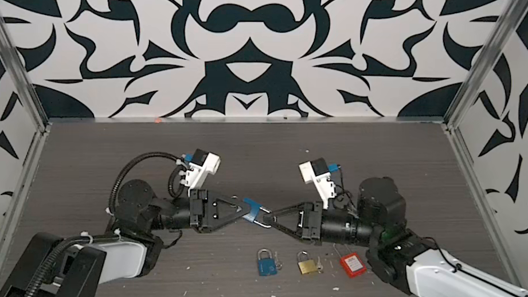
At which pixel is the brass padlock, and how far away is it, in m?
(306, 265), 0.964 m
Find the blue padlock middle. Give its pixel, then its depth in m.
(268, 266), 0.950 m
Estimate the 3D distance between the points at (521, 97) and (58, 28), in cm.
110.6
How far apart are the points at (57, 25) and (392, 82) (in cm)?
88.3
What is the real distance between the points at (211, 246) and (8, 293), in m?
0.524
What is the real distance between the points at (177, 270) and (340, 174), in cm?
42.0
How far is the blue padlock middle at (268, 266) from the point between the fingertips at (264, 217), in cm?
22.6
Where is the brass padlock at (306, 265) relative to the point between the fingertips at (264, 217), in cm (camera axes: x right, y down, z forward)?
11.0, 12.9, 19.8
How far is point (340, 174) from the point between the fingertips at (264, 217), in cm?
15.1
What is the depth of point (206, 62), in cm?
114.6
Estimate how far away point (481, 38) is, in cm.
108.8
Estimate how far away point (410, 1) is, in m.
1.016
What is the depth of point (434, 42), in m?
1.098
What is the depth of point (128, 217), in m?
0.679
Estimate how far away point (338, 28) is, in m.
1.067
